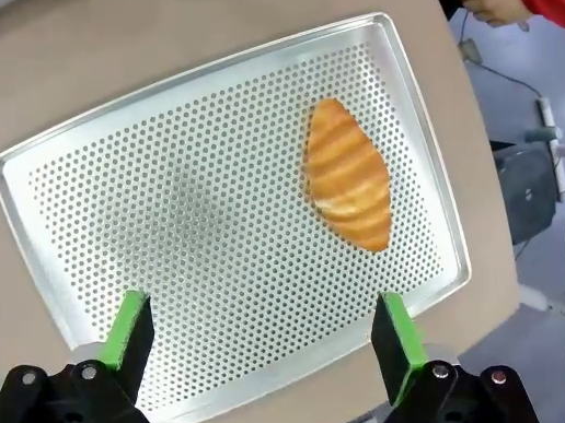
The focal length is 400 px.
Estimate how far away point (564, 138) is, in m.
1.555
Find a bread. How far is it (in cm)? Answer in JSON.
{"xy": [347, 189], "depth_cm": 32.4}
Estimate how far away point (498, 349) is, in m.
1.529
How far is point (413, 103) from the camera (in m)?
0.380
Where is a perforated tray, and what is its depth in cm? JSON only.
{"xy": [131, 214], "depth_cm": 33.3}
